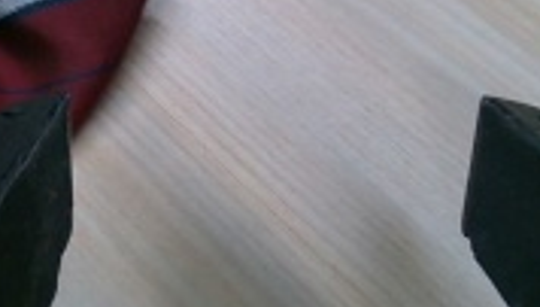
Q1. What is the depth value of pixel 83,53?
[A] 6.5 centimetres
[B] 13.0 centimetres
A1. B

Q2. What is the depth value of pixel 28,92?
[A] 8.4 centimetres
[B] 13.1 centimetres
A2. B

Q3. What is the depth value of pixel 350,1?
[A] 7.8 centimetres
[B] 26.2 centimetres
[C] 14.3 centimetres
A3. C

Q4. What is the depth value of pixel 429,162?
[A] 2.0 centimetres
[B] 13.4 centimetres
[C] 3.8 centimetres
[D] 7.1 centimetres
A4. B

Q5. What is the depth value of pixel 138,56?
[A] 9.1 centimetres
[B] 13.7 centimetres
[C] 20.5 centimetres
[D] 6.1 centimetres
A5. B

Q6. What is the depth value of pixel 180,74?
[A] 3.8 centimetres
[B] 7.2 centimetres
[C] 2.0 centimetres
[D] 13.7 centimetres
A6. D

